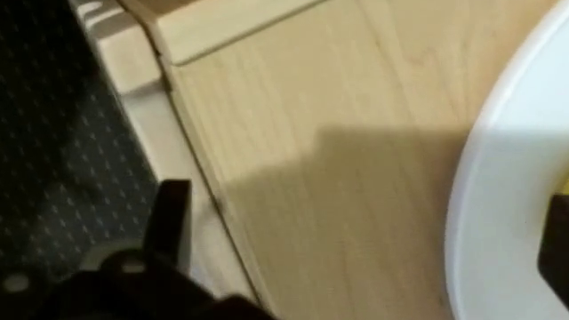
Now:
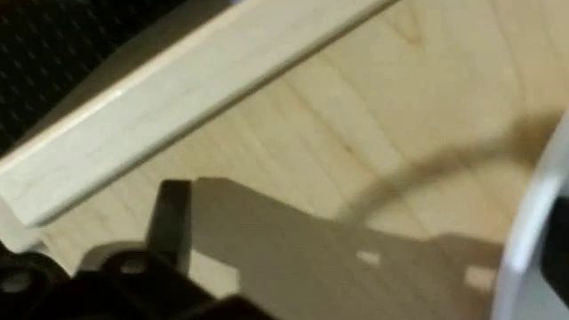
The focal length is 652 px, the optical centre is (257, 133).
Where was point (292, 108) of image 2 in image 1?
[354, 12]
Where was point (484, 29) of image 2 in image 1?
out of view
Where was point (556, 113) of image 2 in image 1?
[486, 40]
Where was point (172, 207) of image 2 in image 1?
on the gripper
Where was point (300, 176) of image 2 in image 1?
[348, 56]
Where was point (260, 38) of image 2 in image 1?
out of view
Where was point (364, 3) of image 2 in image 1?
out of view
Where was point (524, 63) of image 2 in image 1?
[477, 8]
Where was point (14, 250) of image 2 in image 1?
[122, 91]
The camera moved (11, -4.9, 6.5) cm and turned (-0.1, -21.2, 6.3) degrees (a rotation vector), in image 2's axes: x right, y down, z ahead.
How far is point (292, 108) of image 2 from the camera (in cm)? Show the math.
Same point in image 1: (354, 12)
Lens distortion: small
Without the rotation = (354, 12) rotated by (0.1, 21.2, -6.3) degrees = (611, -31)
Shift in x = 611 - 292 = 319 px
Pixels from centre = 611 - 257 = 354 px
Depth = (focal length * move right - pixels from centre * move ahead) / shift = (652 * 11 - 354 * 6.5) / 319 = (7172 - 2301) / 319 = 4871 / 319 = 15.3 cm
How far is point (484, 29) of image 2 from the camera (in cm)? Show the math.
Same point in image 1: out of view, so can't triangulate
Depth by eye: about 14.7 cm
